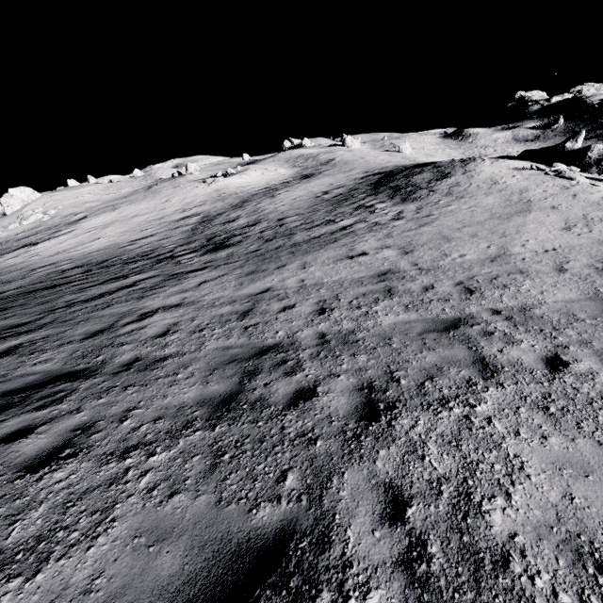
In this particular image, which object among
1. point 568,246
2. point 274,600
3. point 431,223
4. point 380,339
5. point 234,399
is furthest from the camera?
point 431,223

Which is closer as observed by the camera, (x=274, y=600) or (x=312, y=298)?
(x=274, y=600)

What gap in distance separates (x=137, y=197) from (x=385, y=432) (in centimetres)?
4499

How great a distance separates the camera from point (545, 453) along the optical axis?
3223 mm

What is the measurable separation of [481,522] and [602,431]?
2.18 m

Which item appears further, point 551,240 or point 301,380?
point 551,240

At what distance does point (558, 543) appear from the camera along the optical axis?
2402 millimetres

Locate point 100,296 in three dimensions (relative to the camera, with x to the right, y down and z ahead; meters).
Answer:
(-7.93, -0.20, 11.88)

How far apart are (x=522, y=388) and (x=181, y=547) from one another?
459 centimetres

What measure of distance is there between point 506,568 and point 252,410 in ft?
10.2

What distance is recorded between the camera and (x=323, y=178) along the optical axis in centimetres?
3619

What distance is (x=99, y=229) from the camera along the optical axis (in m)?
30.3

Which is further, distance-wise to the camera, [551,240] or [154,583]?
[551,240]

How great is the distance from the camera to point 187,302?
32.6 ft

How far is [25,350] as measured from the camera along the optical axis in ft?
25.1

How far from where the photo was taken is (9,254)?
89.4 ft

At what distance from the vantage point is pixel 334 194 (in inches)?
1056

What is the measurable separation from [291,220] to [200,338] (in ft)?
52.1

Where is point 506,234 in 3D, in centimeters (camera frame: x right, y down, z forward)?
(838, -275, 1233)

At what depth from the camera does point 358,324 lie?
23.4 ft

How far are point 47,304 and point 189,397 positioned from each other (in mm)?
10551

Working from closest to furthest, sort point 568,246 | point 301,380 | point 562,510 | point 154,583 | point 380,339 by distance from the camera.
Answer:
1. point 154,583
2. point 562,510
3. point 301,380
4. point 380,339
5. point 568,246

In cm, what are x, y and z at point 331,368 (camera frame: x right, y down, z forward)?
(52, 118, 528)
